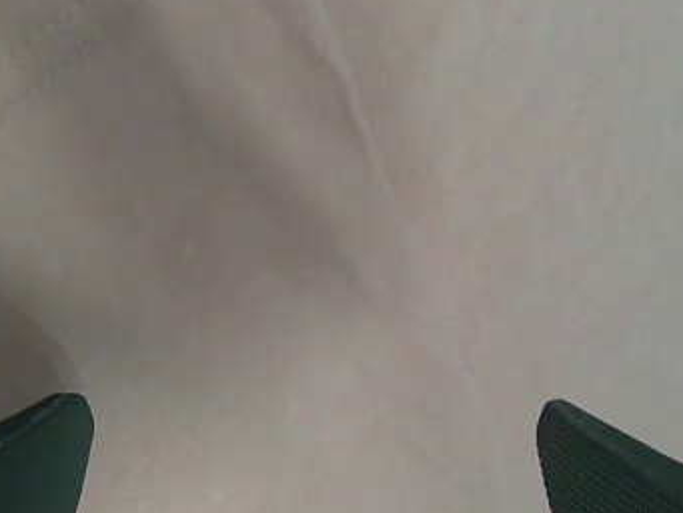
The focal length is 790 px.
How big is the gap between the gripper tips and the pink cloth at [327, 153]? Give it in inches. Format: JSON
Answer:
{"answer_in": 2.3}
